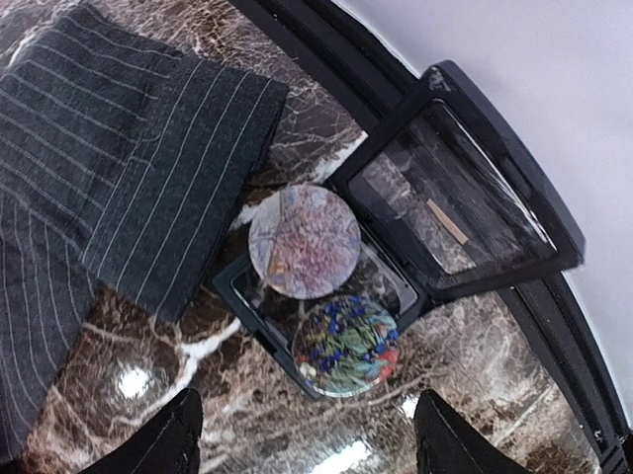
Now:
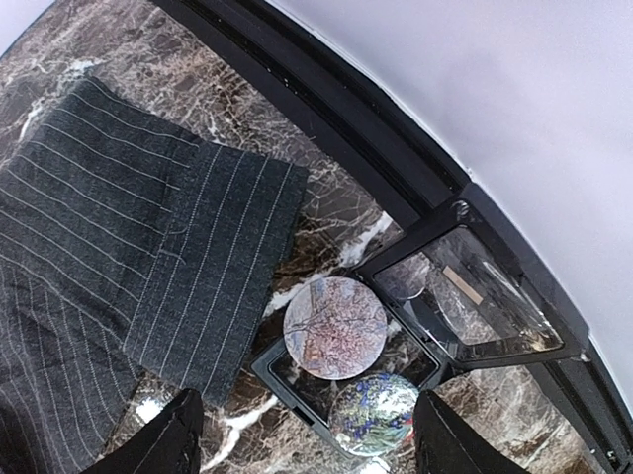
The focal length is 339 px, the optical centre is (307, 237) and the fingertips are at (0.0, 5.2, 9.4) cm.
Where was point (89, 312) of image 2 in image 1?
[54, 224]
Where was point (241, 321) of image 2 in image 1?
[206, 230]
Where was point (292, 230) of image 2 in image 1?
[266, 141]
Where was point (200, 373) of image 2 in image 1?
[157, 286]
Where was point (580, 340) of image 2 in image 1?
[576, 245]
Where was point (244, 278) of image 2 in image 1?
[213, 187]
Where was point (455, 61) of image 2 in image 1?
out of view
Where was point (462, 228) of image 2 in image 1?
[437, 104]
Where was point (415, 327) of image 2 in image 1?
[393, 249]
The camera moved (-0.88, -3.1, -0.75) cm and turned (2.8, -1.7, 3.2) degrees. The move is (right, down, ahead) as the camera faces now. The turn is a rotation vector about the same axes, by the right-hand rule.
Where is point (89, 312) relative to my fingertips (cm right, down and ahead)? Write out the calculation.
Same point in image 1: (54, 224)
Lens distortion: too large to triangulate
Depth: about 14.4 cm
Right of the camera: about -11.0 cm
Down from the camera: about 3.8 cm
Offset = (right, down, depth) - fingertips = (-11.0, 3.8, 14.4) - (0.0, 5.2, 9.4) = (-11.0, -1.4, 5.0) cm
Would closing now pinch that exact spot? no
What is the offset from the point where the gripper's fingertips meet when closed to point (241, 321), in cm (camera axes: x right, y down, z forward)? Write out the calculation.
Same point in image 1: (206, 230)
Lens distortion: small
Without the rotation = (206, 230) rotated by (-2.8, 1.7, -3.2) degrees = (217, 252)
Parallax in y = 252 - 321 = -69 px
Pixels from centre = 252 - 237 = 15 px
Depth = (focal length * move down - pixels from centre * move ahead) / parallax = (339 * (-3.1) - 15 * (-0.75)) / (-69) = (-1050.9 - (-11.25)) / (-69) = -1039.65 / (-69) = 15.1 cm
Right of the camera: about -3.0 cm
Down from the camera: about 3.9 cm
Offset = (right, down, depth) - fingertips = (-3.0, 3.9, 15.1) - (0.0, 5.2, 9.4) = (-3.0, -1.3, 5.7) cm
Would closing now pinch that exact spot? no
